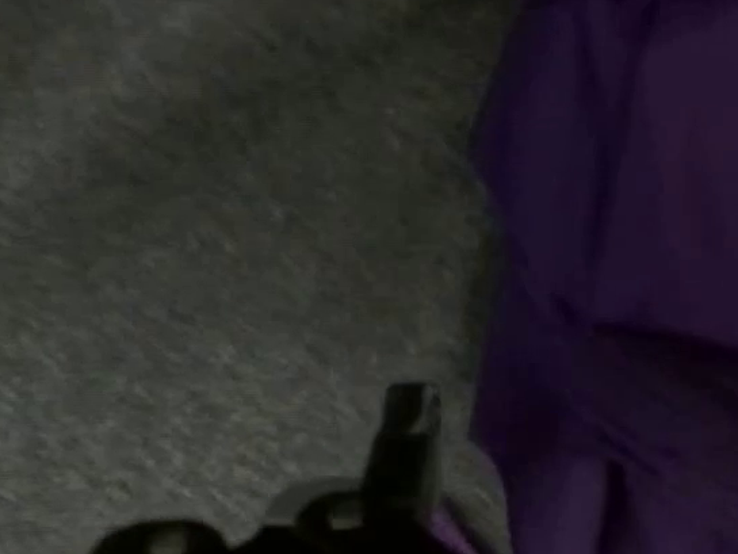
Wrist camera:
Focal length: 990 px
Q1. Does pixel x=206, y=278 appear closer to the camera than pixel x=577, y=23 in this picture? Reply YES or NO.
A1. NO

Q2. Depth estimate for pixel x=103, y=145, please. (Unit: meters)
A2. 0.173 m

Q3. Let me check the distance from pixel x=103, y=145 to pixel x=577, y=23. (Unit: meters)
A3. 0.083 m

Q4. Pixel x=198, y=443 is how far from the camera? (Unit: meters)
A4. 0.189 m

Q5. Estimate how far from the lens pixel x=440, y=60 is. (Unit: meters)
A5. 0.173 m

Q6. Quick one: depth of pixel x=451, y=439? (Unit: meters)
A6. 0.193 m

